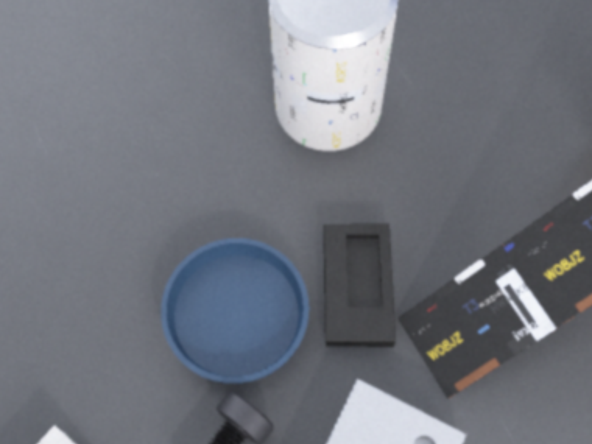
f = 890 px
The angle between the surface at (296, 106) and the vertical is 0 deg.
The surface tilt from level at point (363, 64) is 90 deg.
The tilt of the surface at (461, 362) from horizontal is 33 deg.
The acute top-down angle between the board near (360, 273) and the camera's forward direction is 1 deg.
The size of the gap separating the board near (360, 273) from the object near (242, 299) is 0.9 cm.
